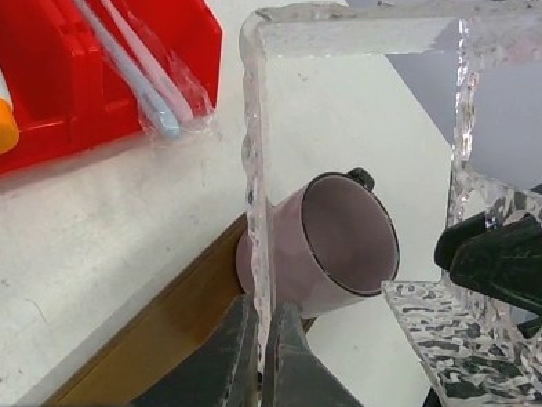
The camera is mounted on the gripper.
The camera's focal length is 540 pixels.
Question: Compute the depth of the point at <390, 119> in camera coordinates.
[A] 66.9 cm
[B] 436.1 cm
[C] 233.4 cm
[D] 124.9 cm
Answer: A

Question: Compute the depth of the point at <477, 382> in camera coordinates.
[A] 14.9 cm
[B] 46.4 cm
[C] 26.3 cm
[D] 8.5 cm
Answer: A

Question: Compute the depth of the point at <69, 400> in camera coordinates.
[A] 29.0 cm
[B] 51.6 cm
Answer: A

